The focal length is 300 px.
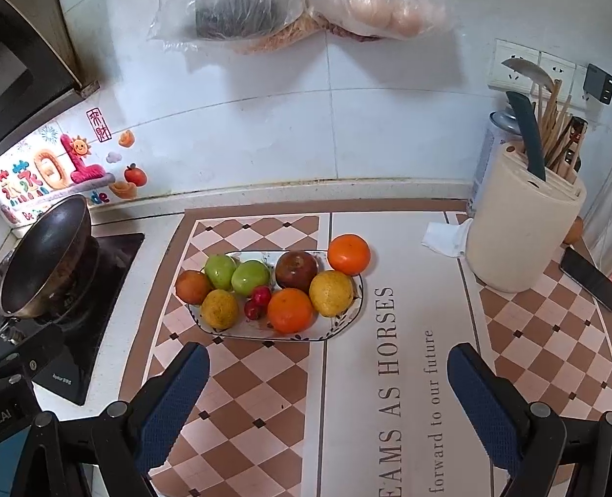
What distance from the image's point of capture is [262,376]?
39.4cm

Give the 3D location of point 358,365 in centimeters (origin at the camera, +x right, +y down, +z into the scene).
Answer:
(7.0, 16.0, 38.6)

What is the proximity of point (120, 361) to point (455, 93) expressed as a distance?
728 millimetres

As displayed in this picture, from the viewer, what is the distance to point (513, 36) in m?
0.299

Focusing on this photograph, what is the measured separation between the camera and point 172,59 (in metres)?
0.392

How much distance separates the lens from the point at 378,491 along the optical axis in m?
0.269

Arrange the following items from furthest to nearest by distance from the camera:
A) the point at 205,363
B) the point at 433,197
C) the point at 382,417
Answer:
the point at 433,197
the point at 382,417
the point at 205,363

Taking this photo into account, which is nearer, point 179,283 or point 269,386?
point 269,386

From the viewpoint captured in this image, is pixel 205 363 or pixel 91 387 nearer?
pixel 205 363

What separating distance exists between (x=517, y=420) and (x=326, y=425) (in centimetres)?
33.4

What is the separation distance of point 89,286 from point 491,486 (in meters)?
0.750

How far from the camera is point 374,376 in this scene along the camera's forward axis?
372 millimetres

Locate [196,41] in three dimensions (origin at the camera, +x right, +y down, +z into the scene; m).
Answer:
(-0.134, -0.245, 0.278)

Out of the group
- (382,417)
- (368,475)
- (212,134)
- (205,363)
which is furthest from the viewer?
(212,134)

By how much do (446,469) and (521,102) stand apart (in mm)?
465

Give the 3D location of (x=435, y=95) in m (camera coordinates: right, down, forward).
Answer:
(0.208, -0.255, 0.418)

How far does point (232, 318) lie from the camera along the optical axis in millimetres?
419

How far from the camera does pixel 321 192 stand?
59.2 centimetres

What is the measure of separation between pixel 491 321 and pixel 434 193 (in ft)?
0.935

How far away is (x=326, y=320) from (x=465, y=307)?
218mm

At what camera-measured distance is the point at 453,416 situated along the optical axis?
0.314 m

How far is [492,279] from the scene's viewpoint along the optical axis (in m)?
0.414

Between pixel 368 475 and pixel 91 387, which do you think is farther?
pixel 91 387
